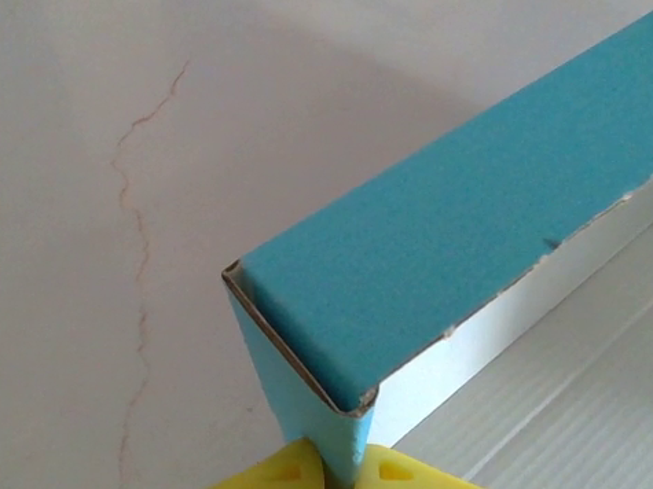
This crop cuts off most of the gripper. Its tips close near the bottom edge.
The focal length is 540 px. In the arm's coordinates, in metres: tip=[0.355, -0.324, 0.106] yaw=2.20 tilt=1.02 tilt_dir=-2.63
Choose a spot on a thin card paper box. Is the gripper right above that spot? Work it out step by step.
Thin card paper box: at (373, 308)
Spot straight below the gripper: (341, 475)
Offset right in the image ≈ -0.003 m
Offset up in the image ≈ 0.012 m
Image right, in the arm's axes = (cos(yaw), sin(yaw)) = (cos(2.20), sin(2.20)) = (-0.589, 0.808)
Image up, in the arm's axes = (-sin(yaw), cos(yaw)) = (-0.808, -0.589)
Move = offset right × image right + offset up × image up = -0.003 × (-0.589, 0.808) + 0.012 × (-0.808, -0.589) = (-0.008, -0.009) m
New position = tip + move = (0.355, -0.324) + (-0.008, -0.009) = (0.347, -0.333) m
Distance to move = √((-0.008)² + (-0.009)²) = 0.012 m
Lined up (within 0.02 m)? 0.012 < 0.02, so yes
